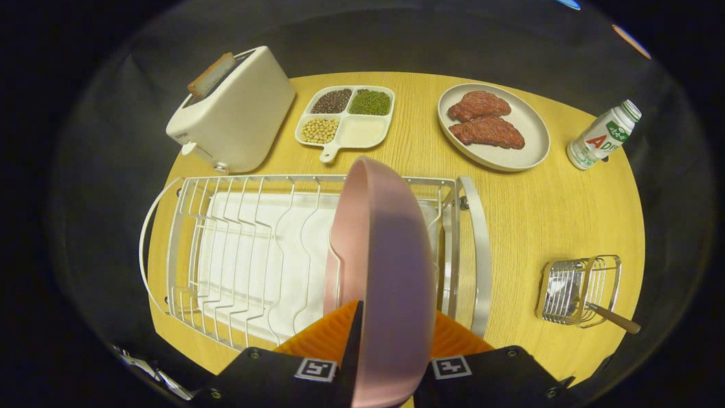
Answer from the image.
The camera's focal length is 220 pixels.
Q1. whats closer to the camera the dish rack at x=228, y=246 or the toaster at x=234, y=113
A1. toaster

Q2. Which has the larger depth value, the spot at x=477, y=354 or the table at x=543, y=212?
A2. table at x=543, y=212

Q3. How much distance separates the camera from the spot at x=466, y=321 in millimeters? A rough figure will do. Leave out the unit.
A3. 219

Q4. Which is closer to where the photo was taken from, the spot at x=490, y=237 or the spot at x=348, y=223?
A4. spot at x=348, y=223

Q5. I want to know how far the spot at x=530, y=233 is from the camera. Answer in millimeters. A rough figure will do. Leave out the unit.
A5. 241

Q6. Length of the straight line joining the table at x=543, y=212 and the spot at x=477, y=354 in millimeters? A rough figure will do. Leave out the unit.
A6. 290

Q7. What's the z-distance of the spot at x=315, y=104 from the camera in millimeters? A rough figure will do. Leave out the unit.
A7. 375

